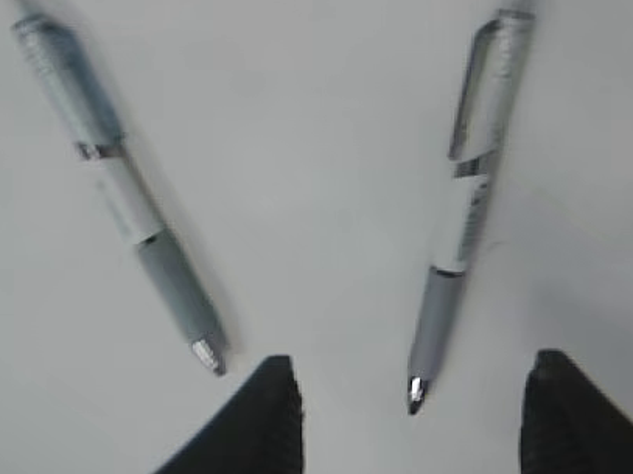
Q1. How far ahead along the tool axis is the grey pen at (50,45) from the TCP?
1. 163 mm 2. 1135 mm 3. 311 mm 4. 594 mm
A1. 1

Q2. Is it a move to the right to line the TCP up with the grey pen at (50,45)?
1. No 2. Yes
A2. 1

